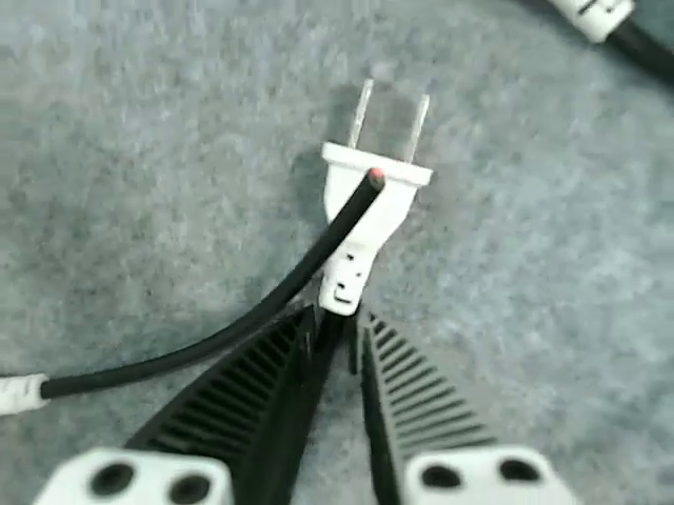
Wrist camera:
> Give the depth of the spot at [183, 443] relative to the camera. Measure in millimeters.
About 86 millimeters.
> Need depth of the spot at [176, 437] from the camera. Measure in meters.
About 0.087 meters.
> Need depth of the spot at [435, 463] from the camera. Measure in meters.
About 0.075 meters.
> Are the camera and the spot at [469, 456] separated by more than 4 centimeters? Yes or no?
Yes.
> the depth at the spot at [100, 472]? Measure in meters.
About 0.073 meters.
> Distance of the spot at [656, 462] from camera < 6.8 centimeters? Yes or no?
No.
